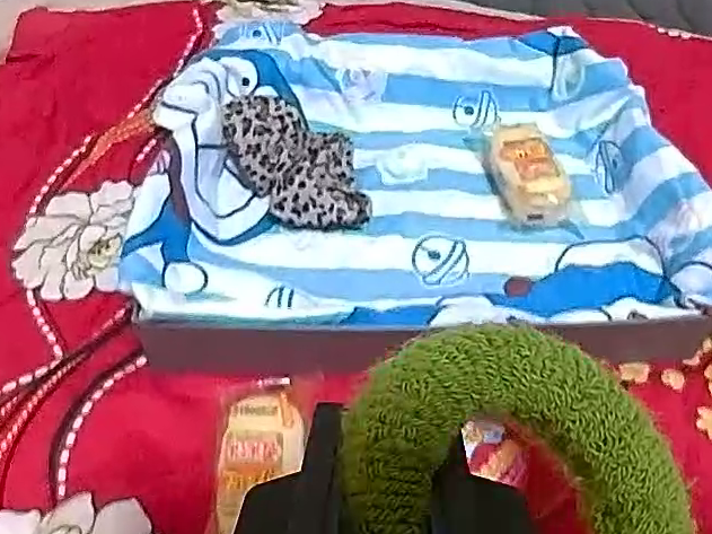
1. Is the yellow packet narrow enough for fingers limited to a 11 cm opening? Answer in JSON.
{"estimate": true}
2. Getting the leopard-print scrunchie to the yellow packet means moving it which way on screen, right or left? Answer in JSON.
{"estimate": "right"}
